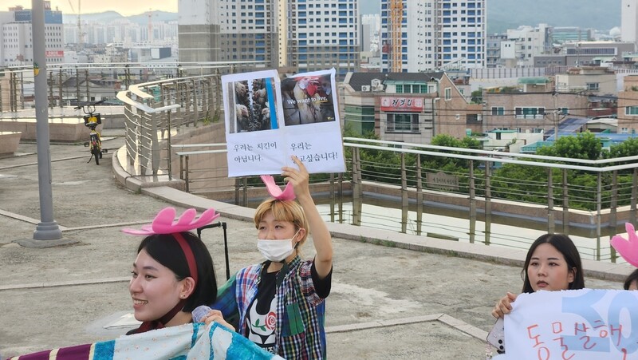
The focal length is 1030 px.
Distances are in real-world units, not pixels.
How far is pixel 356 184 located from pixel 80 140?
8.87 m

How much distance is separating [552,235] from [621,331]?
2.36 ft

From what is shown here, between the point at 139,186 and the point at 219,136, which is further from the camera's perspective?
the point at 219,136

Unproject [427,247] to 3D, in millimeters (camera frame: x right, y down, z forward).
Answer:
(1022, 641, 9742)

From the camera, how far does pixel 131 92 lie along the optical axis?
16609mm

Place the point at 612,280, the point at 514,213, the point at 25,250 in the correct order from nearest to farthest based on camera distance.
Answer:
the point at 612,280 → the point at 25,250 → the point at 514,213

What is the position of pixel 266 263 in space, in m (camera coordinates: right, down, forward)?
(-0.22, 0.35, 4.32)

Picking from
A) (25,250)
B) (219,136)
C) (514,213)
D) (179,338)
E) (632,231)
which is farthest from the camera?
(219,136)

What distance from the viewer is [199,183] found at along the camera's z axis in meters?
18.6

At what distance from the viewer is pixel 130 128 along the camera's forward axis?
638 inches

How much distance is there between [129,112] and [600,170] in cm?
824

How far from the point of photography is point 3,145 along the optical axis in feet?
59.9

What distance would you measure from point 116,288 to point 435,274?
272cm

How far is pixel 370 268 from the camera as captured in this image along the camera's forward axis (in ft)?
30.2

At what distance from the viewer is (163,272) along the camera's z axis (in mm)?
3330

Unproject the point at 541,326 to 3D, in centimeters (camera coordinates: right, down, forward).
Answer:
(79, 52, 368)

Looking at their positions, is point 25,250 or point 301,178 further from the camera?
point 25,250

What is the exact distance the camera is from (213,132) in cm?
2003

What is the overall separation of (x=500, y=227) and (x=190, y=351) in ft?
31.1

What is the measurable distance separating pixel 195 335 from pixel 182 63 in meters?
20.5

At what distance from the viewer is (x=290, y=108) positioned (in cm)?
500

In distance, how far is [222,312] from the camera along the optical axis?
4.21 meters

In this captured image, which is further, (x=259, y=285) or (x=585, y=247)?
(x=585, y=247)
